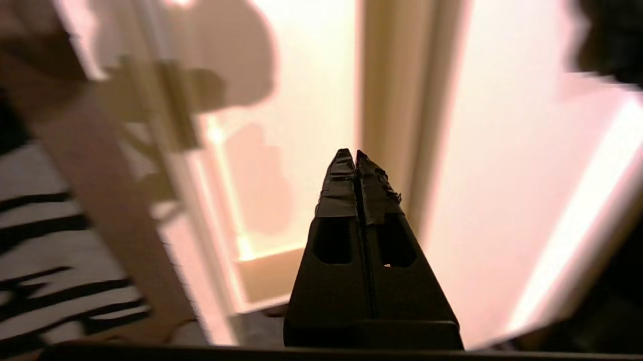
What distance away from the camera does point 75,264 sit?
26.40 inches

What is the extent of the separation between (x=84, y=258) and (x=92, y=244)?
0.04 m

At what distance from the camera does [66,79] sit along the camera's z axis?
0.50m

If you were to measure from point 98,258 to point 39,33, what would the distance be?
441 mm

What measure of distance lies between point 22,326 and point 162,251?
13.42 inches

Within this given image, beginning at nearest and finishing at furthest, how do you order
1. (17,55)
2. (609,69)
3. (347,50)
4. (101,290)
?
1. (609,69)
2. (347,50)
3. (17,55)
4. (101,290)

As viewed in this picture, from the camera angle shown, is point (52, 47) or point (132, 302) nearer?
point (52, 47)

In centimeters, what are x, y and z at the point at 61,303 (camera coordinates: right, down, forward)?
(-57.7, 26.7, 70.9)

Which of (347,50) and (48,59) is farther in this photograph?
(48,59)

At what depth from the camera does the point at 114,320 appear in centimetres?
77.8

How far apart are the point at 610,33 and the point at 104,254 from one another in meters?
0.83

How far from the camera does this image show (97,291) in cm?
72.1

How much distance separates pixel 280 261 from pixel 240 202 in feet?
0.34

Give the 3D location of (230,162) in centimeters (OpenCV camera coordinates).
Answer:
(-9.3, -2.0, 32.7)

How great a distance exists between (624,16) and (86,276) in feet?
2.97

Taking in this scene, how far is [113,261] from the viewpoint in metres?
0.70

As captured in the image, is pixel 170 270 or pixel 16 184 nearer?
pixel 16 184

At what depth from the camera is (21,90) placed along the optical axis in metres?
0.49

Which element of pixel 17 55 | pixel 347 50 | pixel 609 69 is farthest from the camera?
pixel 17 55

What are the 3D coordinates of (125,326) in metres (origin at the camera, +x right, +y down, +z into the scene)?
(-0.492, 0.361, 0.801)

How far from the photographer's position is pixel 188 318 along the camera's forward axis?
2.822 feet

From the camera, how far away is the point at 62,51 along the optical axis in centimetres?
47.8

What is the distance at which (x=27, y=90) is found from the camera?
19.32 inches
